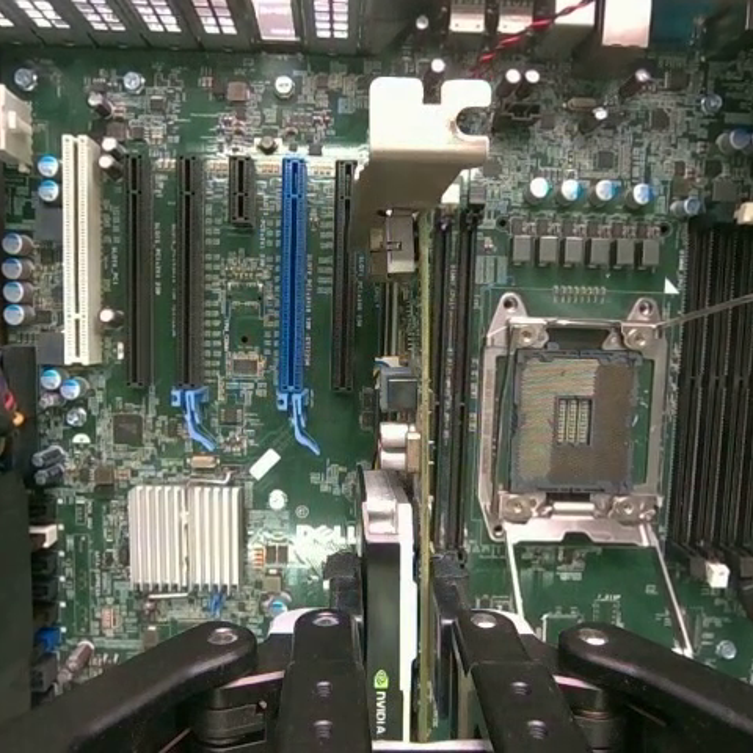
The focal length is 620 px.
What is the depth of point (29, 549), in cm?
23.0
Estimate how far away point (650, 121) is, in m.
0.246
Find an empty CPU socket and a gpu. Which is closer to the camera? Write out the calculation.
Empty CPU socket: pixel (574, 410), depth: about 25.4 cm
Gpu: pixel (391, 542), depth: about 13.4 cm
Comparison: 13.4 < 25.4
Closer to the camera: gpu
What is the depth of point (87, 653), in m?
0.257
